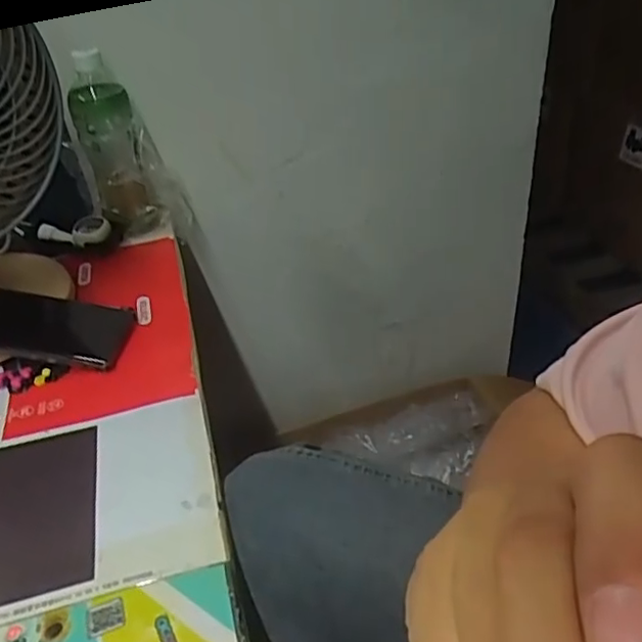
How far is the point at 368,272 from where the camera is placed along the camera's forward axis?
0.897 meters

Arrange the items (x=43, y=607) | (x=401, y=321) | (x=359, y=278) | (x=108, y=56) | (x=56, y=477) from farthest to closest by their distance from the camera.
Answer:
(x=401, y=321), (x=359, y=278), (x=108, y=56), (x=56, y=477), (x=43, y=607)

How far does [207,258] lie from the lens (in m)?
0.868

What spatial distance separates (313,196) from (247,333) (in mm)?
381

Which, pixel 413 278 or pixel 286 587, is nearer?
pixel 286 587

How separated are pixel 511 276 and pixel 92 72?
0.719 meters

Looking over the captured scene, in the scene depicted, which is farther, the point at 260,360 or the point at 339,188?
the point at 260,360

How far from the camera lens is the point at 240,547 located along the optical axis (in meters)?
0.421

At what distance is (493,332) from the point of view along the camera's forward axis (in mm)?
1149

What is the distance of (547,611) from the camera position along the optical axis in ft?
0.387

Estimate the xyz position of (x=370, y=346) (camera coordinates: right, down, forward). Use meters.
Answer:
(0.085, 0.043, 1.065)

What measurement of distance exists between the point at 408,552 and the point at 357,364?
0.698 m

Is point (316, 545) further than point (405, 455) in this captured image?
No

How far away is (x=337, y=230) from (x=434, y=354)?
1.367 feet

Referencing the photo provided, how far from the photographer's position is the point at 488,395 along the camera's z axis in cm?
110.6

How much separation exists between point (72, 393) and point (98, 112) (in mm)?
303

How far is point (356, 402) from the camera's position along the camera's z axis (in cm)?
117.9

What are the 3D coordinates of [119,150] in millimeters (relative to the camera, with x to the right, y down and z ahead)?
(-215, -182, 665)

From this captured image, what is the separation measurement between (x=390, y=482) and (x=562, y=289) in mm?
1186

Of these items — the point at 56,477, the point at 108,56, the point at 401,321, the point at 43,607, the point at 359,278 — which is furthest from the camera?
the point at 401,321

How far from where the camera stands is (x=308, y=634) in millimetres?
411

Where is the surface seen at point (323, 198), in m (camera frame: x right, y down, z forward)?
(0.003, -0.140, 0.713)

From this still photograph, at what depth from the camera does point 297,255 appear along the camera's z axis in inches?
33.51
